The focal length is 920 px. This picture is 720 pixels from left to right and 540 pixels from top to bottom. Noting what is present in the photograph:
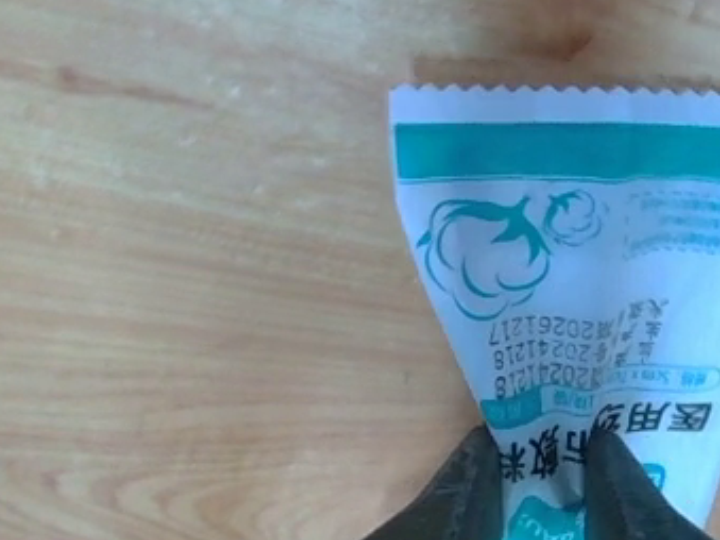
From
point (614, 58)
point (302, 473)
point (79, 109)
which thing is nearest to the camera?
point (614, 58)

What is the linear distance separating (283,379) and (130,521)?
5.1cm

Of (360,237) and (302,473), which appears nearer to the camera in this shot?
(360,237)

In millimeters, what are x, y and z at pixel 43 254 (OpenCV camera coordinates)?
(-47, -2, 152)

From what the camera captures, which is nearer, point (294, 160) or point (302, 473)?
point (294, 160)

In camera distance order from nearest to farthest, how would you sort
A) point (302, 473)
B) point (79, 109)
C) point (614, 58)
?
point (614, 58), point (79, 109), point (302, 473)

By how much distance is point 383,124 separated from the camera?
0.128 metres

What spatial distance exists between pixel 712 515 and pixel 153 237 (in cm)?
10.6

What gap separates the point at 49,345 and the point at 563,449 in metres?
0.085

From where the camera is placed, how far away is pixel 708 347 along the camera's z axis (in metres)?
0.130

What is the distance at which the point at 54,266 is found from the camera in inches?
6.02

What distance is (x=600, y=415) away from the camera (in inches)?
5.40

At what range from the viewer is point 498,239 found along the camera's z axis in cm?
12.8

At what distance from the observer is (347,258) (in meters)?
0.141

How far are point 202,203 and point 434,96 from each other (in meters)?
0.039

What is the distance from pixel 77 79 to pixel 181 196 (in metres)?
0.020

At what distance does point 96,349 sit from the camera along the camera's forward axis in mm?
161

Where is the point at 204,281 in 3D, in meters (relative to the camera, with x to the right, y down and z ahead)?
(-0.023, 0.002, 0.148)

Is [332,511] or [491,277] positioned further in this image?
[332,511]

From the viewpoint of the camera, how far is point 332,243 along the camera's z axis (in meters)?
0.140

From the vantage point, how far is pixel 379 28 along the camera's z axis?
0.121m

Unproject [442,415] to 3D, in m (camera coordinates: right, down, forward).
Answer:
(0.014, 0.025, 0.155)
